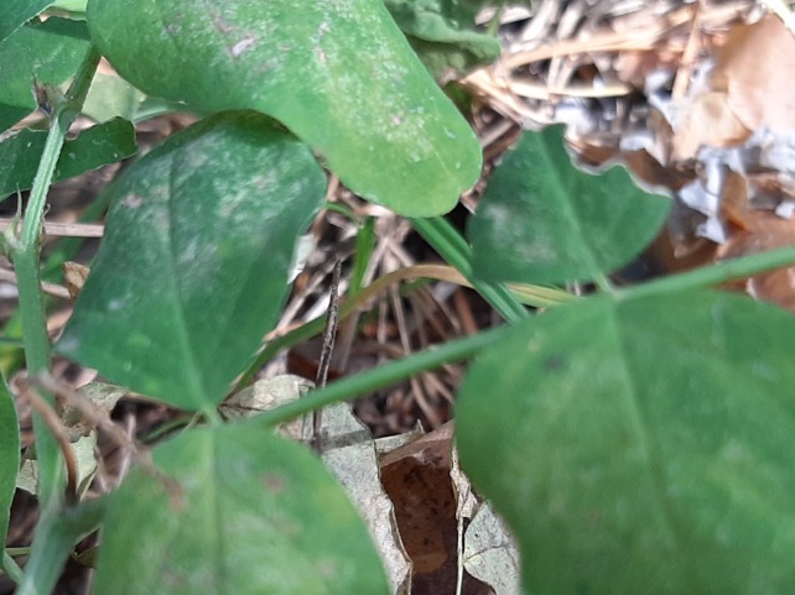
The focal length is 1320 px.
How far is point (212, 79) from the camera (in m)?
0.18
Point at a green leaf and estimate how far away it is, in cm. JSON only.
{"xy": [712, 552], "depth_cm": 14.1}
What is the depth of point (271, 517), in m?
0.15
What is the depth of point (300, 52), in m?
0.18
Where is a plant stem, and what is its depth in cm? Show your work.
Pixel: (34, 278)
Edges: (41, 506), (88, 51)
Span in the image = √((88 - 41)² + (506 - 51)²) = 457 px
Physical span ≈ 6.4 cm
Depth = focal length × physical span / span in the image = 1320 × 6.4 / 457 = 18.5 cm
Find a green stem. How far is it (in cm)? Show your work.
Pixel: (379, 376)
Edges: (240, 421), (509, 329)
Span in the image = √((509 - 240)² + (421 - 329)²) = 284 px
Physical span ≈ 3.4 cm
Depth = focal length × physical span / span in the image = 1320 × 3.4 / 284 = 15.8 cm
